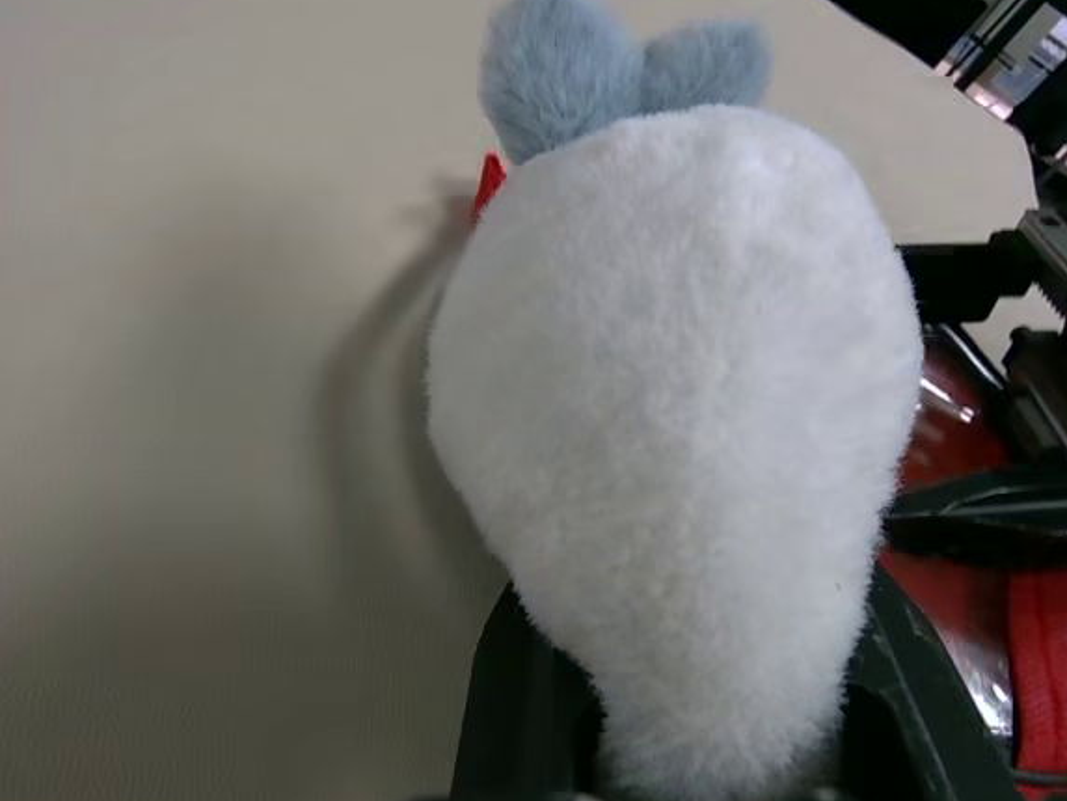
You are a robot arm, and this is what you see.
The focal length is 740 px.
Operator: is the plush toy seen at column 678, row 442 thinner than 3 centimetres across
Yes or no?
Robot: No
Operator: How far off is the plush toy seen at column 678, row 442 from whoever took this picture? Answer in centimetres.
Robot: 6 centimetres
